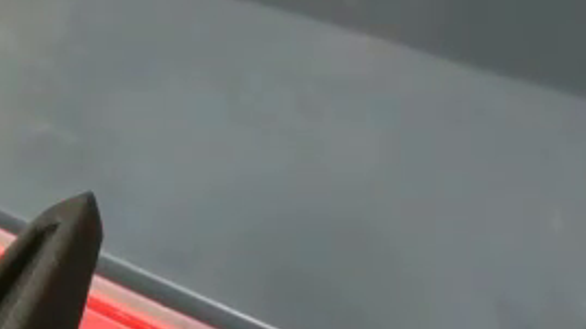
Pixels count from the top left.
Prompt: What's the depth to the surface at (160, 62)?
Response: 28cm.

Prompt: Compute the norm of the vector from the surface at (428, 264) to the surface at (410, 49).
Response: 10cm.

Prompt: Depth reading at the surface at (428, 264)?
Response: 21cm.

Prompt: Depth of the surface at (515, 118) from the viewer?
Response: 25cm.

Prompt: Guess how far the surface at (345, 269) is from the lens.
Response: 21cm.

